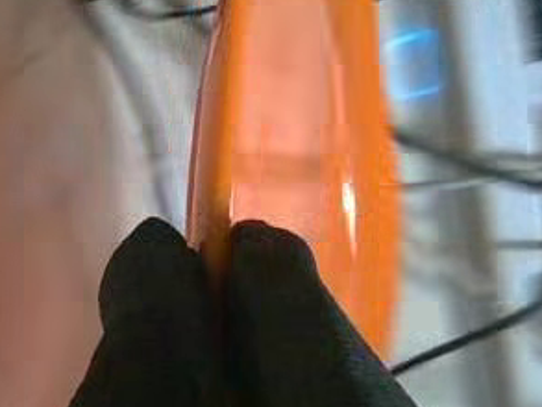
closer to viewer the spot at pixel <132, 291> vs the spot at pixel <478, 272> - The spot at pixel <132, 291>
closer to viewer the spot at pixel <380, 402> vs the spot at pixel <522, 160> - The spot at pixel <380, 402>
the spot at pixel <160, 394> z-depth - 6 cm
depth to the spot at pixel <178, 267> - 8 cm
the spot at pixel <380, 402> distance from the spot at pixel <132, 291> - 3 cm
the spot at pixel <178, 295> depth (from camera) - 8 cm
